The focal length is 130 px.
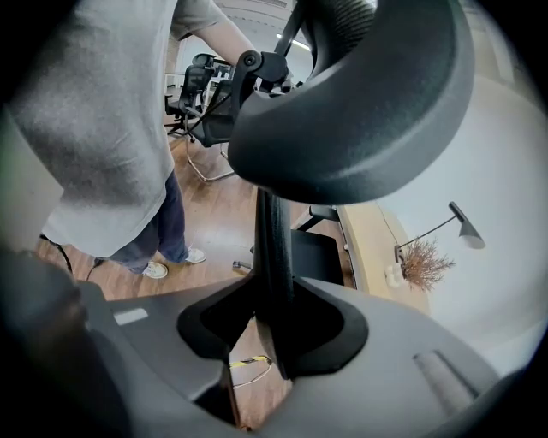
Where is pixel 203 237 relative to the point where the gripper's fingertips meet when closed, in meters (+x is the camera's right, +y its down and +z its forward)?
(-0.553, 0.131, 0.833)

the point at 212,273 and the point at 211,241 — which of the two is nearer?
the point at 212,273

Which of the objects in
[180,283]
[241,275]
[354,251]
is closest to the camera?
[354,251]

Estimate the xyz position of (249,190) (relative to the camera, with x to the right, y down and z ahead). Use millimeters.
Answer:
(-277, -270, 1423)

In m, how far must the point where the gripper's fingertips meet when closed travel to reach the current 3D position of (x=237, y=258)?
0.950

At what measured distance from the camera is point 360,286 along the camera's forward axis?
40.3cm

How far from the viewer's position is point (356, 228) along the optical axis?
1.735ft

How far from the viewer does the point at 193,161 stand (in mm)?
1315

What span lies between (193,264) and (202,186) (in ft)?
2.492

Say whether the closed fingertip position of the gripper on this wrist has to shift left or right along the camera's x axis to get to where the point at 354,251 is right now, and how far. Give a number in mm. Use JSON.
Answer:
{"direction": "right", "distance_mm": 340}

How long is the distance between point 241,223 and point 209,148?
1.221 metres

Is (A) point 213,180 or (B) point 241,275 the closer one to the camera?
(B) point 241,275

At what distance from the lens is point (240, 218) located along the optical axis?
1.173 meters

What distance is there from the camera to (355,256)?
1.506ft

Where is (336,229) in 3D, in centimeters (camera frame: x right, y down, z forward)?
(85.6, 21.4, 168.0)

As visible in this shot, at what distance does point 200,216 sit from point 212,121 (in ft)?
2.625

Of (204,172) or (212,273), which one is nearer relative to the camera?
(212,273)

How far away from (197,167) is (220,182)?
1.152ft

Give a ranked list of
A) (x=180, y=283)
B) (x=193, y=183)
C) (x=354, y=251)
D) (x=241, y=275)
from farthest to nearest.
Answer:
(x=193, y=183) → (x=241, y=275) → (x=180, y=283) → (x=354, y=251)

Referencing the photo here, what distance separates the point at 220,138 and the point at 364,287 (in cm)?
139.2

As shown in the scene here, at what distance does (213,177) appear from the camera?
1308mm

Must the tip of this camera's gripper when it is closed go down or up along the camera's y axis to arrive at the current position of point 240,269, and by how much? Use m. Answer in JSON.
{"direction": "down", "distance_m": 0.373}

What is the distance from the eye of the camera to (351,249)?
501 mm

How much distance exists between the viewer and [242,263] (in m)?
0.924

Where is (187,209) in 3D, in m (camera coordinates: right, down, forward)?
(-0.750, -0.044, 1.002)

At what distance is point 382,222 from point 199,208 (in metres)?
1.440

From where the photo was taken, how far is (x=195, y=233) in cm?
92.7
